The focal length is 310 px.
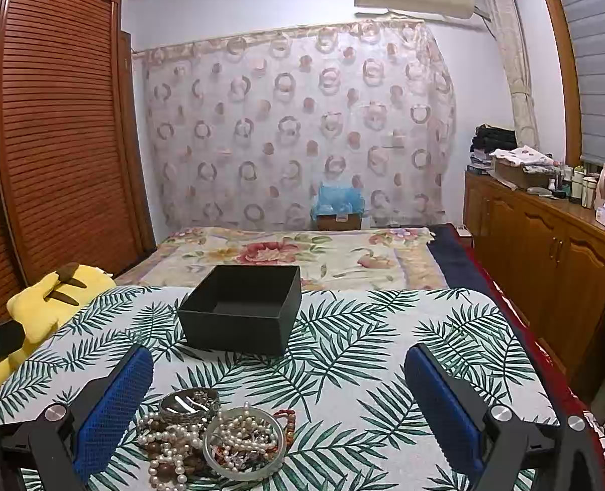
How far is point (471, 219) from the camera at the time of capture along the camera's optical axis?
2.00 metres

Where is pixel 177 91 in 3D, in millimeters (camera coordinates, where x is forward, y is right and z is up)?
(2002, -917, 1186)

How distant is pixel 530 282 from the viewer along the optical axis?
1.26 m

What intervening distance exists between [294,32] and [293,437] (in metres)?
2.32

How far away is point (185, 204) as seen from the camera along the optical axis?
2.32m

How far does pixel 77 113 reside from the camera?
91.0 centimetres

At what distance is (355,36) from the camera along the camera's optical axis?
5.937 feet

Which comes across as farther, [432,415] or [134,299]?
[134,299]

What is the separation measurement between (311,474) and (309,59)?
2.26 m

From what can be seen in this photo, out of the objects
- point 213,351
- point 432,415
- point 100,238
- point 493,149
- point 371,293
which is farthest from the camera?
point 493,149

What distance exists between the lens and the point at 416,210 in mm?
2163

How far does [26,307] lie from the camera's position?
499 millimetres

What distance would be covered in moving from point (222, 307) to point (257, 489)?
28.5cm

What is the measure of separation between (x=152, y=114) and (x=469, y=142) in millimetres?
2420

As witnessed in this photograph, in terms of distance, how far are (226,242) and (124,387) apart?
4.736 ft

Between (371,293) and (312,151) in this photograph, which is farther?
(312,151)

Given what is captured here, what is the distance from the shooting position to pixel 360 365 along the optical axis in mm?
317

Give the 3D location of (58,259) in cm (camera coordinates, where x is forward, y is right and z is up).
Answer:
(85.2, -86.5, -3.7)

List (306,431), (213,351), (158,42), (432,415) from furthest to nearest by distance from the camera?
(158,42), (213,351), (306,431), (432,415)

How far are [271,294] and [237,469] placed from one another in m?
0.27

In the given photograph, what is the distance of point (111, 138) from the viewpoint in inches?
45.56

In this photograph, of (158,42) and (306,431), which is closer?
(306,431)

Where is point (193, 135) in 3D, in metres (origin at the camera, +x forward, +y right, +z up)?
(2.122, -0.804, 0.834)
